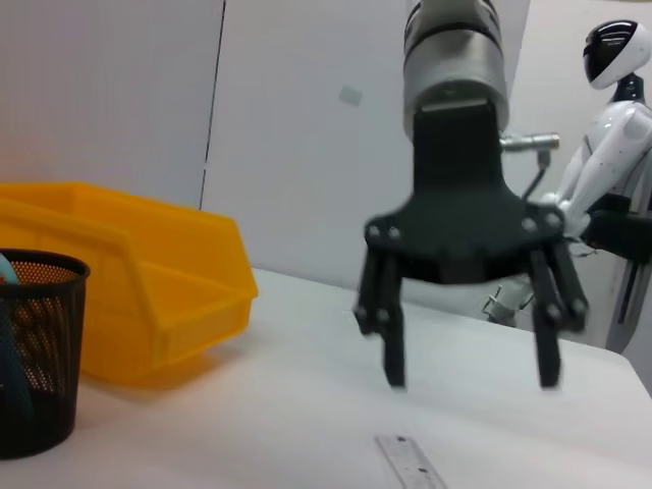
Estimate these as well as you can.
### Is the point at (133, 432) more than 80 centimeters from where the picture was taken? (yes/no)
No.

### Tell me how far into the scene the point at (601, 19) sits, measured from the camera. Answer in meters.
Along the camera's viewing axis, the point at (601, 19) is 2.285 meters out.

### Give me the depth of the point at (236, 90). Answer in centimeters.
The depth of the point at (236, 90) is 88.3 centimeters.

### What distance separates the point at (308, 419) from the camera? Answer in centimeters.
The estimated depth of the point at (308, 419) from the camera is 46.8 centimeters.

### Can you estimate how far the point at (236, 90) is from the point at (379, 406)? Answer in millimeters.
The Euclidean distance from the point at (379, 406) to the point at (236, 90) measures 541 millimeters.

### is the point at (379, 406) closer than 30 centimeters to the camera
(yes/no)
No.

